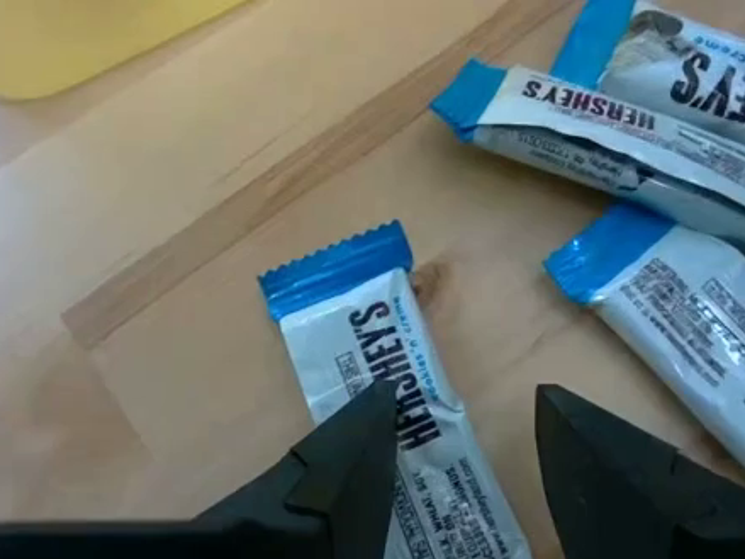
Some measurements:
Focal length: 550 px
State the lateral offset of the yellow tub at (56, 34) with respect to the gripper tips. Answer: Left: 9.4 cm
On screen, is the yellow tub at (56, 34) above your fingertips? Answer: Yes
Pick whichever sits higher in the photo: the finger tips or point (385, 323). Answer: Point (385, 323)
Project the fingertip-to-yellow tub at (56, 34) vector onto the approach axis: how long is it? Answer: ~4.3 cm
